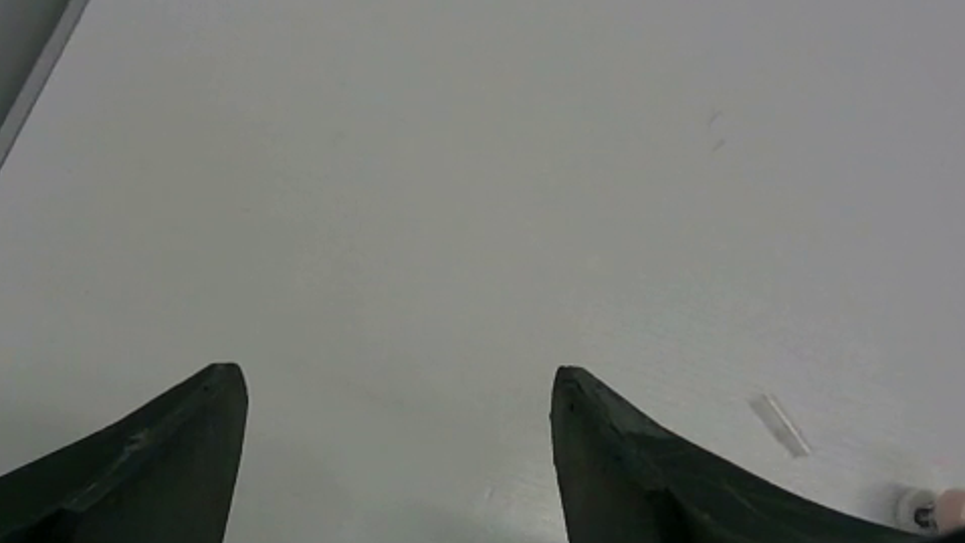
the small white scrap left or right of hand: right
